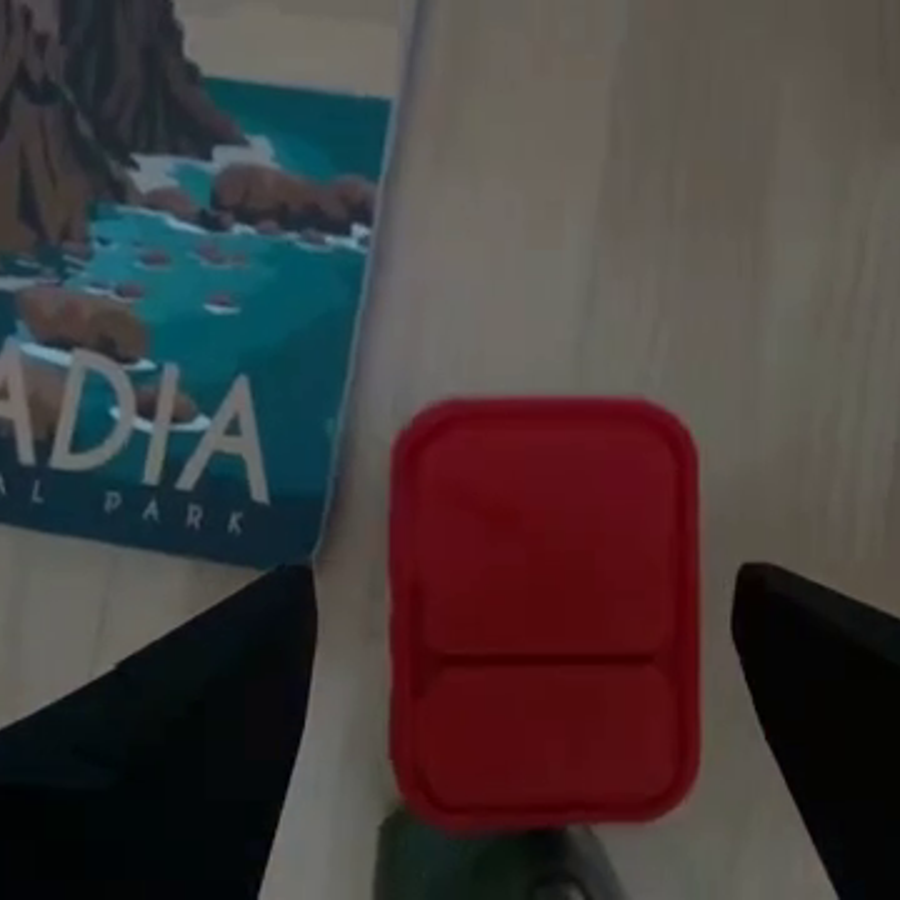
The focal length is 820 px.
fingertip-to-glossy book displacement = 0.105 m left; 0.028 m up; 0.095 m forward.
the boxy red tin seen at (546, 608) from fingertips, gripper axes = 0.003 m right; 0.009 m down; 0.010 m forward.
